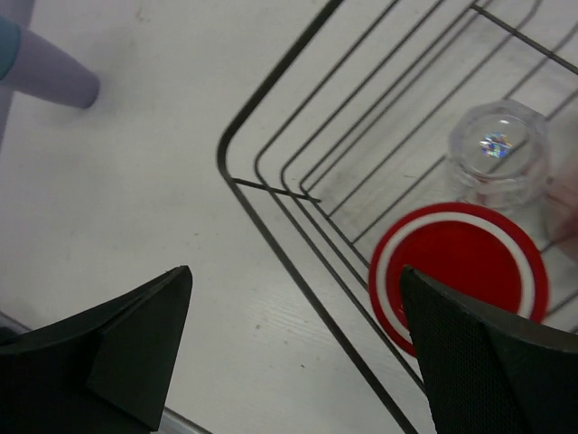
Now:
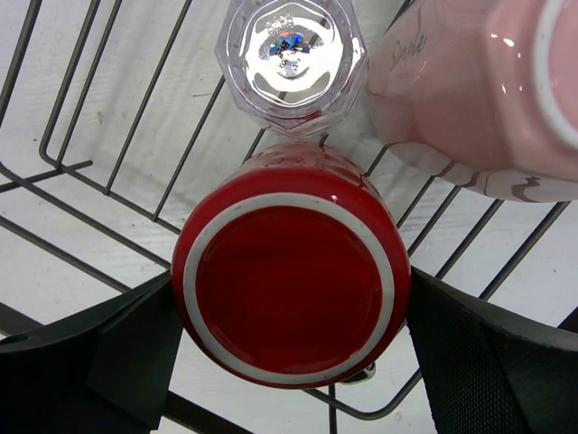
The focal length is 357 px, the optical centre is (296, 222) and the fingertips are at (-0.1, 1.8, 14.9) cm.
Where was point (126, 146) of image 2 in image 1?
[348, 196]
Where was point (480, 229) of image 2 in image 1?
out of view
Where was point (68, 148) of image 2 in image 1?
[314, 187]
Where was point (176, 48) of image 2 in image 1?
[405, 145]
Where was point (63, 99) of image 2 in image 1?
[323, 160]
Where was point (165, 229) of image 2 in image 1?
[354, 254]
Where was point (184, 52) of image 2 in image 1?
[410, 148]
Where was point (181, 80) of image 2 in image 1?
[401, 165]
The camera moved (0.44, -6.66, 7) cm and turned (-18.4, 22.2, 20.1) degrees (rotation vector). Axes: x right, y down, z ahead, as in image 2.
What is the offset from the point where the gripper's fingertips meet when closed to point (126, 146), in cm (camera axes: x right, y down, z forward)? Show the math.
Same point in image 1: (348, 196)
Lens distortion: small
Without the rotation = (348, 196) rotated by (18.4, -22.2, -20.1) degrees = (172, 80)
Shift in y = 80 - 146 = -66 px
Pixels from centre = 80 - 222 = -142 px
Depth = (focal length * move down - pixels from centre * move ahead) / shift = (357 * (-6.66) - (-142) * 7) / (-66) = (-2377.62 - (-994)) / (-66) = -1383.62 / (-66) = 21.0 cm
Right of the camera = (x - centre x) * depth / focal length = (126 - 296) * 21.0 / 357 = -10.0 cm
Down from the camera = (y - centre y) * depth / focal length = (146 - 222) * 21.0 / 357 = -4.5 cm
From the fingertips = (right, down, depth) - fingertips = (-10.0, -4.5, 21.0) - (-0.1, 1.8, 14.9) = (-9.9, -6.3, 6.1) cm
Between the fingers? no
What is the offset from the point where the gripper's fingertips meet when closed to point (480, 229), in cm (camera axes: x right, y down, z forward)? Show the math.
Same point in image 1: out of view, so can't triangulate
Depth by eye: about 21.7 cm
Right of the camera: about 11.4 cm
Down from the camera: about 0.4 cm
From the fingertips = (right, down, depth) - fingertips = (11.4, 0.4, 21.7) - (-0.1, 1.8, 14.9) = (11.5, -1.4, 6.8) cm
Between the fingers? no
